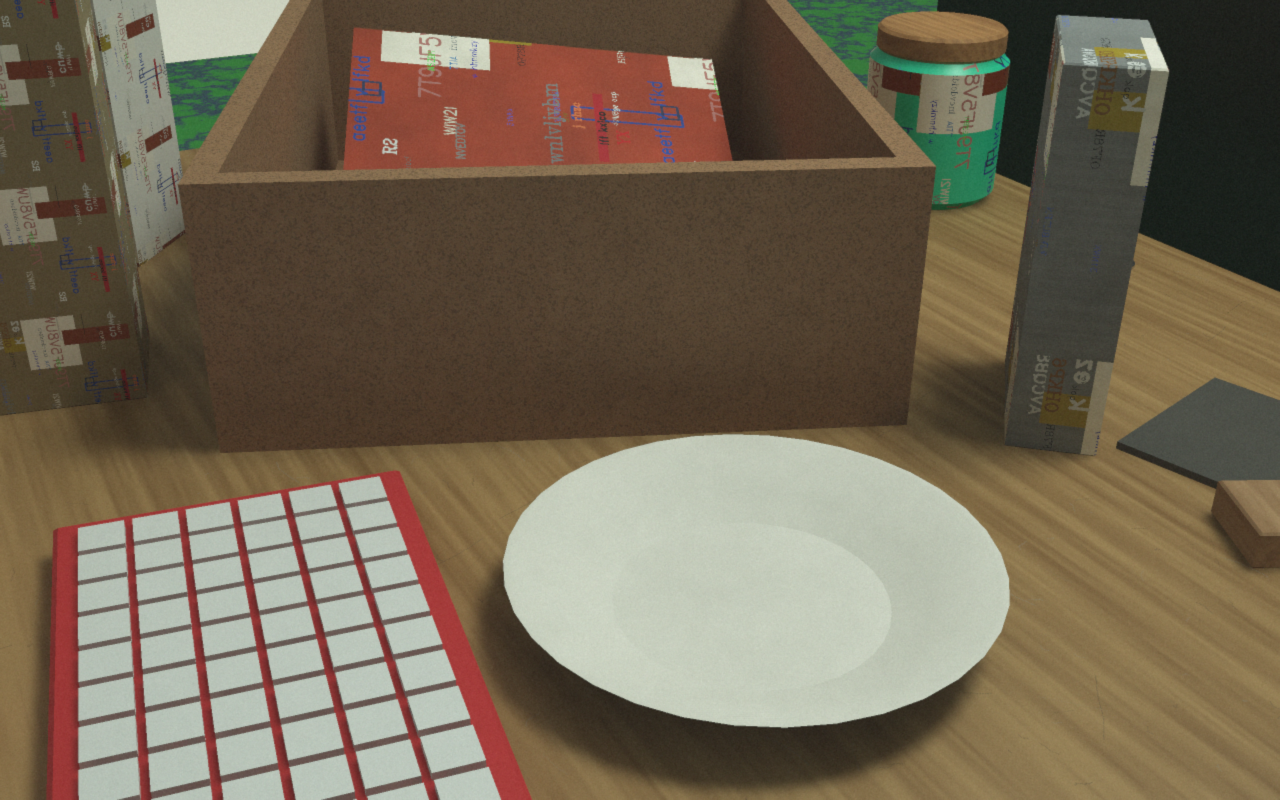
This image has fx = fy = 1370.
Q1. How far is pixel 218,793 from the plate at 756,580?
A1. 201 mm

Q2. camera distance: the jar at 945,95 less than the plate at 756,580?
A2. no

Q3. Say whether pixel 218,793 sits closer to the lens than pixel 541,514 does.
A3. yes

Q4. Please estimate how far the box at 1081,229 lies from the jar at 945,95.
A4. 296 mm

